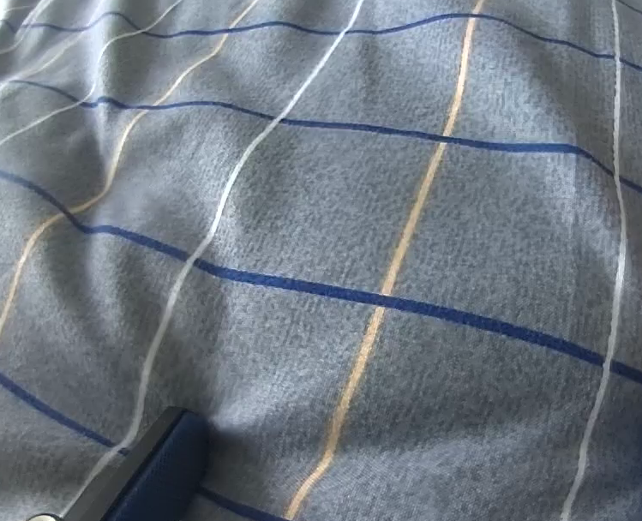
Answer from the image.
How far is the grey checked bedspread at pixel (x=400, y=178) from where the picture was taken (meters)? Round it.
0.13 m
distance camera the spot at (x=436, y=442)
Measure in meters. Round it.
0.08 m
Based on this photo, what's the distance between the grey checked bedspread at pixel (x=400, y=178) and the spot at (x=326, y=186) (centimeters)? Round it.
2 cm
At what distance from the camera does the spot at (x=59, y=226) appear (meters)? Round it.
0.14 m
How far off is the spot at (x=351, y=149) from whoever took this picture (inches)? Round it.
5 in
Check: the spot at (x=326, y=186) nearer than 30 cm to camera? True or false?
true
